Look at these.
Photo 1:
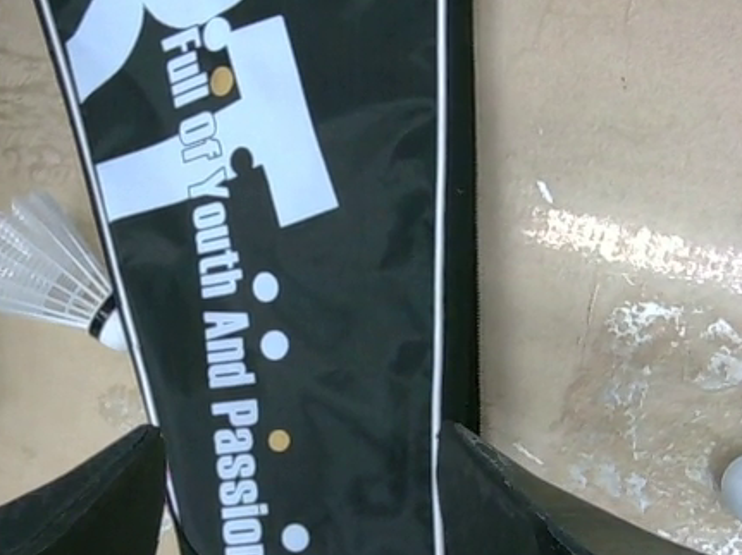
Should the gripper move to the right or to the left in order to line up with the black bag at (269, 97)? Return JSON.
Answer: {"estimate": "left"}
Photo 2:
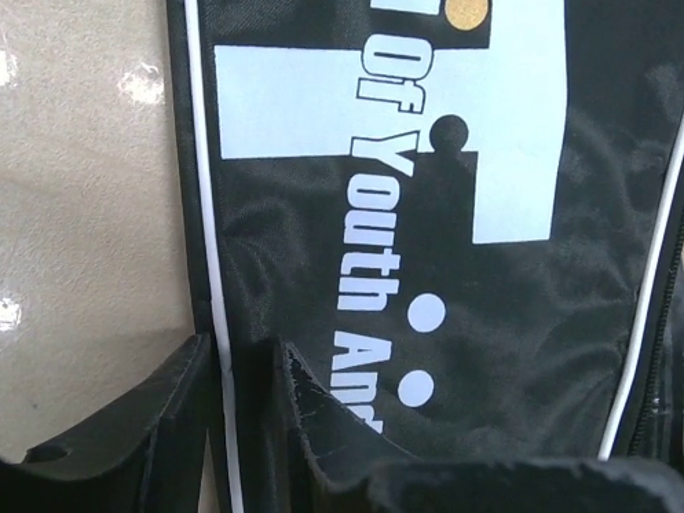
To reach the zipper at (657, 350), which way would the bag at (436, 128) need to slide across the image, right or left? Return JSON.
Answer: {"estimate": "right"}
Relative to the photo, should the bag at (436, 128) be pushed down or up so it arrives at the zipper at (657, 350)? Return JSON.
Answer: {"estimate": "down"}
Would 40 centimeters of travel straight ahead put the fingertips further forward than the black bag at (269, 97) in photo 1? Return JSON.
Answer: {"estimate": true}
